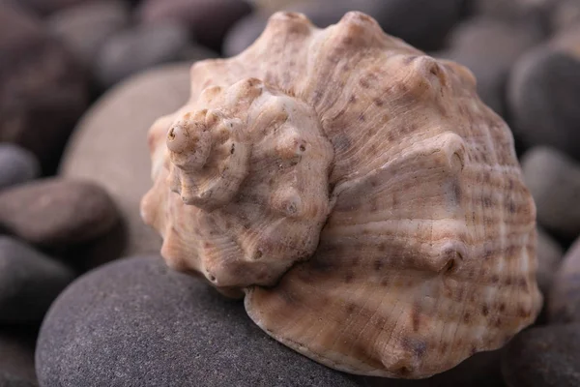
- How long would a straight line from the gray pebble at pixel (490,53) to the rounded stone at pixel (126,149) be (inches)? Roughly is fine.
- 5 inches
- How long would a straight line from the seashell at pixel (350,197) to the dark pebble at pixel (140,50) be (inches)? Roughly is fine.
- 6 inches
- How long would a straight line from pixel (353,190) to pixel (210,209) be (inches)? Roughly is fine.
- 1 inch
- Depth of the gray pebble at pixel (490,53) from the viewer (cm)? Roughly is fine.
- 31 centimeters
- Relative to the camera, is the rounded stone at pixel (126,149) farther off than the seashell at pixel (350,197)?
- Yes
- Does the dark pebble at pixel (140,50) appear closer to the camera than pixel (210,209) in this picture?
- No
